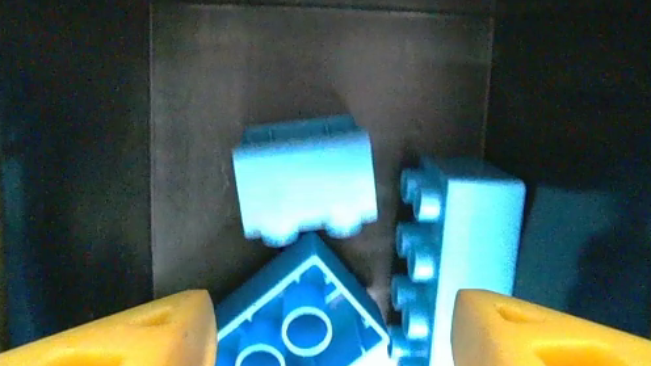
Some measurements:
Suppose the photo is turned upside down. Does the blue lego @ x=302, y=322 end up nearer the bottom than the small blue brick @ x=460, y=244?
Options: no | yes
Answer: no
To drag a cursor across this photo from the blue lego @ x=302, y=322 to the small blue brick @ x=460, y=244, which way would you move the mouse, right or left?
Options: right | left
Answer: right
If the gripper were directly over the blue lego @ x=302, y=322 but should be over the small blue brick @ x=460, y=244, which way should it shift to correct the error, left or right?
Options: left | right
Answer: right
